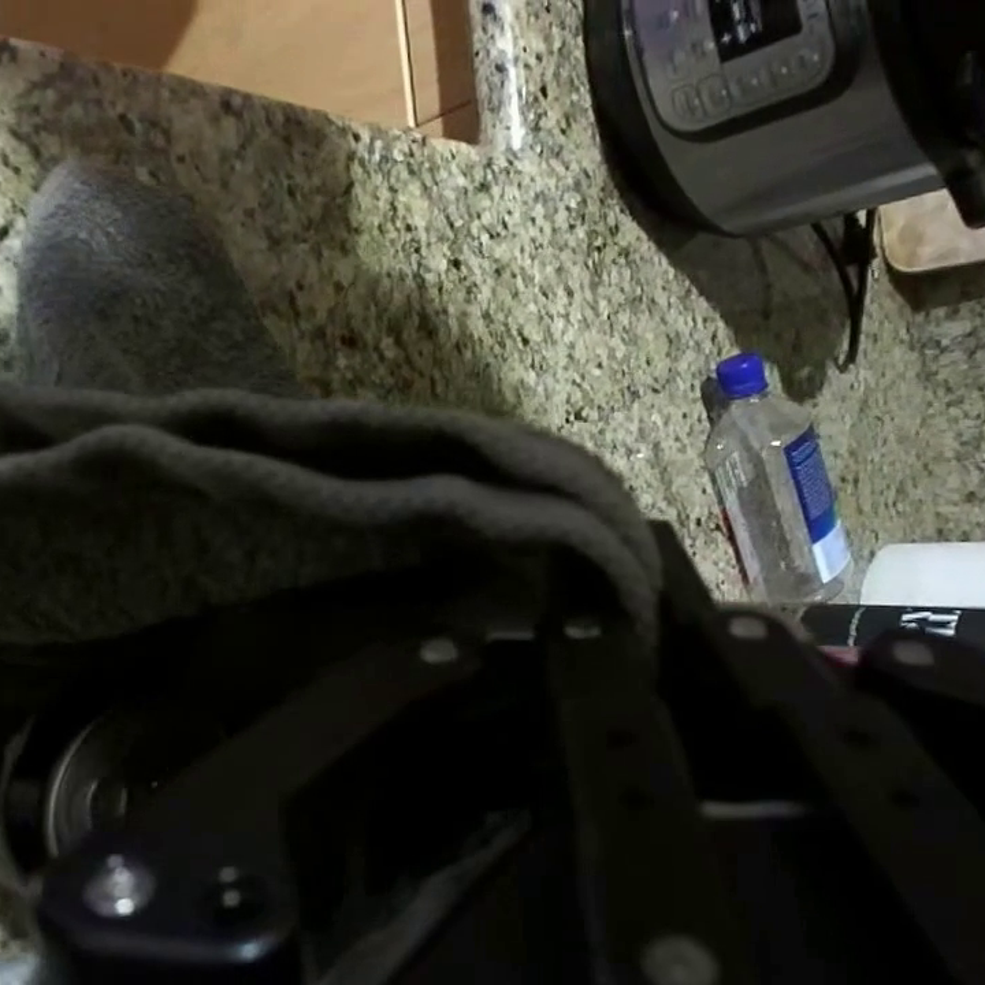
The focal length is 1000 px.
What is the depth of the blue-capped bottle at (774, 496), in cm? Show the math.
Physical size: about 17.8 cm
Opposite edges: (733, 356), (806, 601)
Apparent size = sqrt((806 - 733)^2 + (601 - 356)^2) = 256 px
Distance = focal length * physical size / apparent size = 1000 * 17.8 / 256 = 69.5 cm
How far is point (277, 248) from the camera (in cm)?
45.6
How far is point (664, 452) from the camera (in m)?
0.665
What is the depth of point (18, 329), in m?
0.348
